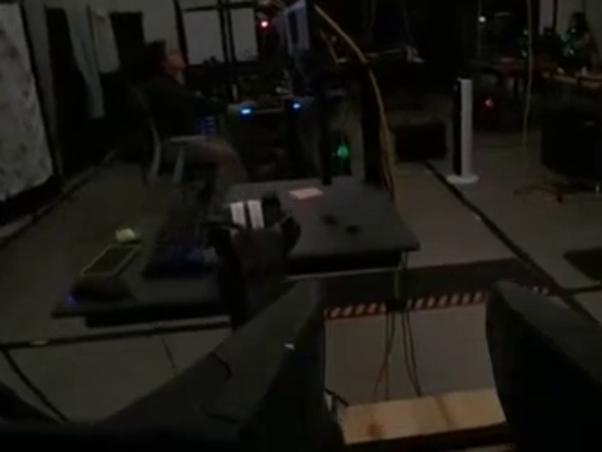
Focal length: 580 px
### The spot at (574,249) or the spot at (138,306): which one is farther away from the camera?
Probably the spot at (574,249).

### Is the spot at (299,336) farther from the camera than the spot at (104,25)?
no

### Q: distance between the spot at (90,6) and the spot at (138,306)?
Around 5.07 m, point to point.

### need distance the spot at (234,345) to the spot at (104,25)
About 6.07 m, straight-line.

### Is the distance from the camera to the spot at (90,6) greater than the distance to the spot at (234,345)?
yes

### Looking at this photo, what's the depth of the spot at (597,379)?
Its depth is about 0.07 m.

